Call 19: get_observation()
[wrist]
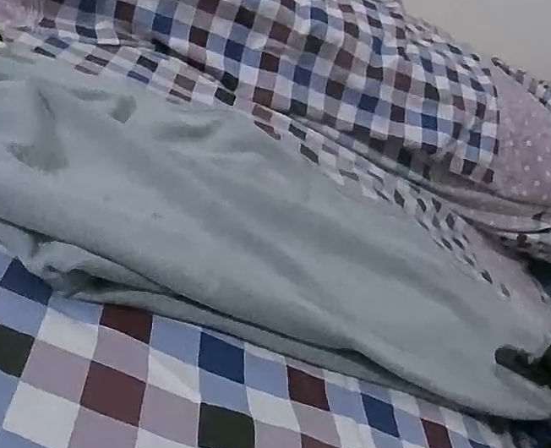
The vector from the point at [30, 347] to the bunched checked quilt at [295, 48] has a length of 0.588 metres.
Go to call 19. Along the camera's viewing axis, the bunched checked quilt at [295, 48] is 0.684 metres out.
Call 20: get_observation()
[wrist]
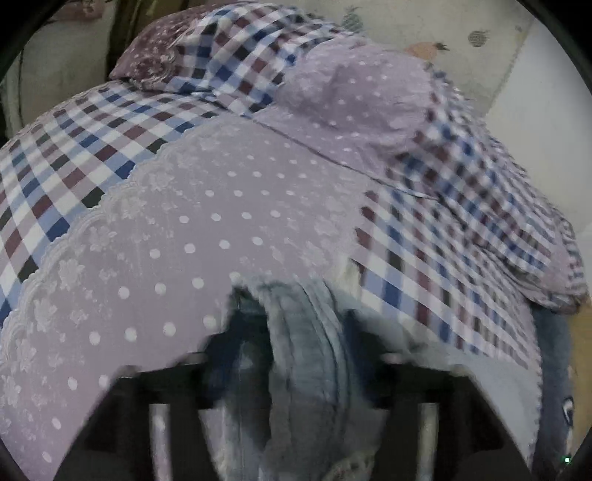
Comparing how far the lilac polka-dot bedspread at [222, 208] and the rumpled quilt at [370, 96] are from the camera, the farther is the rumpled quilt.
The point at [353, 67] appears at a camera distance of 0.259 metres.
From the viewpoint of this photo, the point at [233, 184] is 0.219 metres away.
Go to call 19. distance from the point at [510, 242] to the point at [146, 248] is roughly 0.807 metres
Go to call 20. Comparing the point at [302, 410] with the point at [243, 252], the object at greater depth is the point at [243, 252].
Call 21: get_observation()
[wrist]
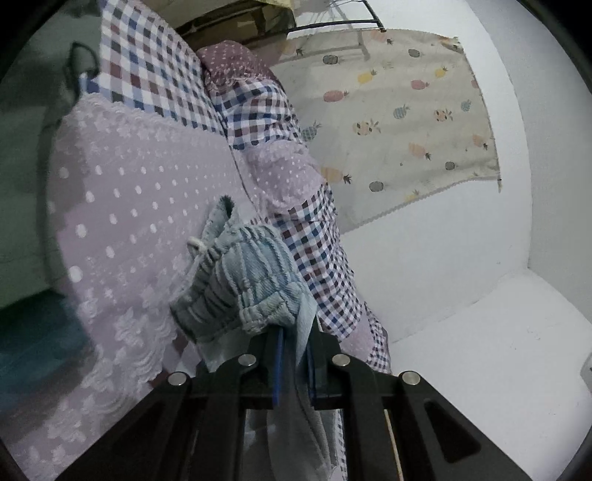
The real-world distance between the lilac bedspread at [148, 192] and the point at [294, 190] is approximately 0.550 metres.
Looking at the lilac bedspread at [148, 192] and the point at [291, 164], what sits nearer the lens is the lilac bedspread at [148, 192].
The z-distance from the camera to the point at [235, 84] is 0.511 metres.
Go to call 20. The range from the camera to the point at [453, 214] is 0.396 metres.
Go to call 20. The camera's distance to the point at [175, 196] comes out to 0.186 metres.
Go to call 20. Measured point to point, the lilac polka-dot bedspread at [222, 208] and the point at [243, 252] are 0.050 metres apart.
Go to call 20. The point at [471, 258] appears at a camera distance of 0.360 metres.
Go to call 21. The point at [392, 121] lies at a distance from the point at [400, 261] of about 0.897 metres.
